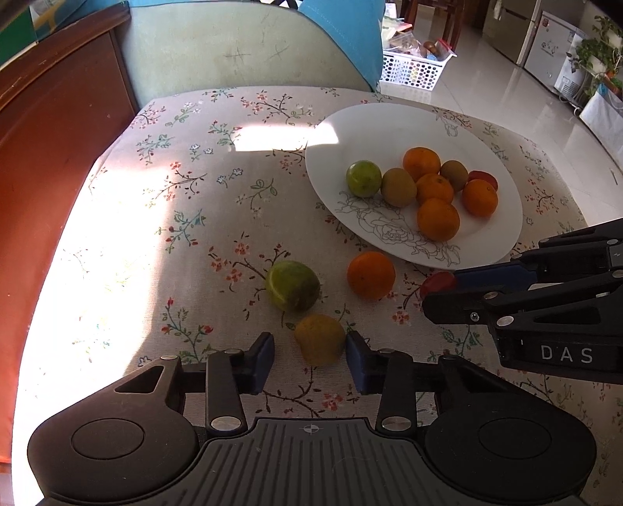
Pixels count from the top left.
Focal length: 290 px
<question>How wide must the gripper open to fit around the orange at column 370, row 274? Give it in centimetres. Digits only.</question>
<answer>3</answer>
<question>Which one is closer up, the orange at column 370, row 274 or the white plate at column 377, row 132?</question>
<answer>orange</answer>
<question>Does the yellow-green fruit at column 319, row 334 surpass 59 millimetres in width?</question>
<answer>No</answer>
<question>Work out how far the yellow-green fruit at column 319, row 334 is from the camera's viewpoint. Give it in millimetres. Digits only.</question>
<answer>153</answer>
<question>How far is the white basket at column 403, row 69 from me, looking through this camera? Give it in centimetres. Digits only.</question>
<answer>95</answer>
